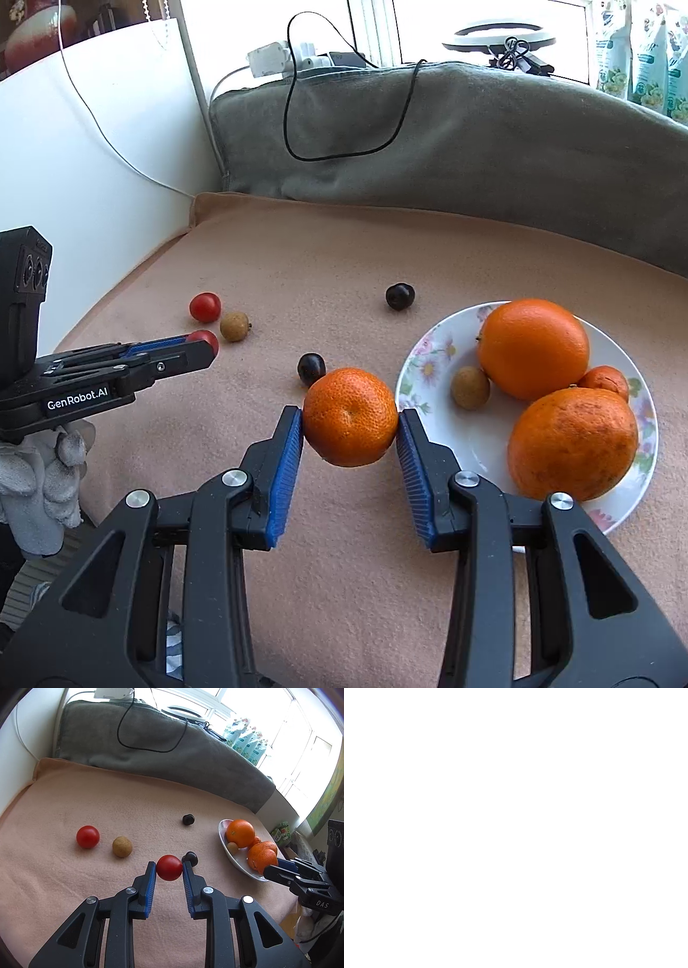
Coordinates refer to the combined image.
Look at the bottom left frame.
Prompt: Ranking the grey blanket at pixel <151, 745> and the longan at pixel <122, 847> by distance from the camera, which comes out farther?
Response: The grey blanket is more distant.

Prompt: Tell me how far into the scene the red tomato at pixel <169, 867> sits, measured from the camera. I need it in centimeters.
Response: Its depth is about 11.5 cm.

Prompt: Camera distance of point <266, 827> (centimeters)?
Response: I'd estimate 68.8 cm.

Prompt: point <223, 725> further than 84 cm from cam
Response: No

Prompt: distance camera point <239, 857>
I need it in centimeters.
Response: It's roughly 25.9 cm from the lens.

